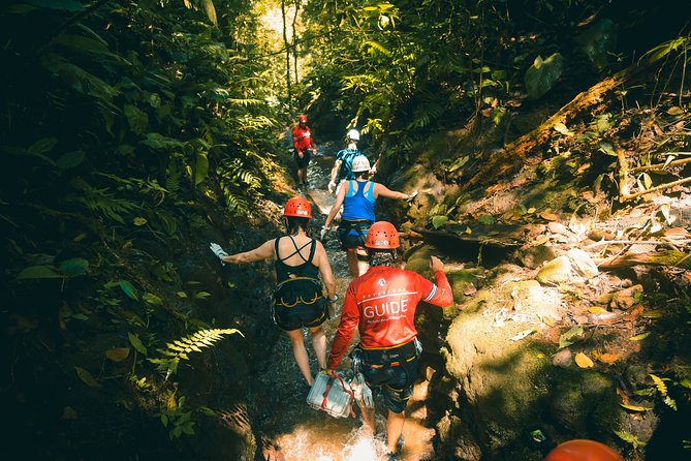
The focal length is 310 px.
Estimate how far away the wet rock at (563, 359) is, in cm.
329.3
